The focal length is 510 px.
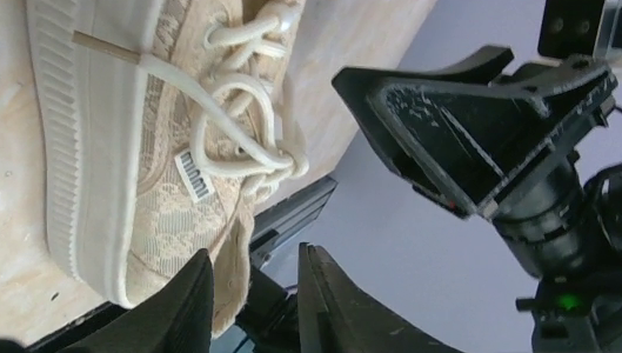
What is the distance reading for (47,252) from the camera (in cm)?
23.4

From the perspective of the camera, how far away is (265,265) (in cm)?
69.9

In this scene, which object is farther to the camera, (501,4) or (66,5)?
(501,4)

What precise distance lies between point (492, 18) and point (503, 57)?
1.323 ft

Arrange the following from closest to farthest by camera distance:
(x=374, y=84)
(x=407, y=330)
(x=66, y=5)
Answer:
(x=407, y=330)
(x=66, y=5)
(x=374, y=84)

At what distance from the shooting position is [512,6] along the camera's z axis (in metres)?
0.676

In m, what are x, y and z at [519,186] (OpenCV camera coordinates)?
(0.107, 0.005, 0.274)

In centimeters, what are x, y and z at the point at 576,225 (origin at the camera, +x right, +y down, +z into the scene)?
(16.0, 3.0, 32.3)

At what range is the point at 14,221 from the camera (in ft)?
0.656

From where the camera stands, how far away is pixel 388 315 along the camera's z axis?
9.4cm

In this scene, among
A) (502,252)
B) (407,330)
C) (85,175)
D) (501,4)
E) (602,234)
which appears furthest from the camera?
(502,252)

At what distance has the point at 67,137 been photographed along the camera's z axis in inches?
6.90

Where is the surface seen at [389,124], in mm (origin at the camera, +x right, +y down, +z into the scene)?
(37, -25, 252)

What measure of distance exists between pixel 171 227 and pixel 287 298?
364 mm

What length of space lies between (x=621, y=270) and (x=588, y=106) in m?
0.127

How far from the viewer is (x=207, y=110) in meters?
0.157

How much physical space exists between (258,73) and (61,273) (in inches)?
6.44

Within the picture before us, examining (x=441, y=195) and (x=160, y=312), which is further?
(x=441, y=195)

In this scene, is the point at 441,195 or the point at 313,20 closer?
the point at 441,195

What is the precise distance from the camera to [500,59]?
0.322 m

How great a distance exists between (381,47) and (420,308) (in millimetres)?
442

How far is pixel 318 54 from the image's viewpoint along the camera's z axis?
0.400m

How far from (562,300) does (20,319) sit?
0.326 meters
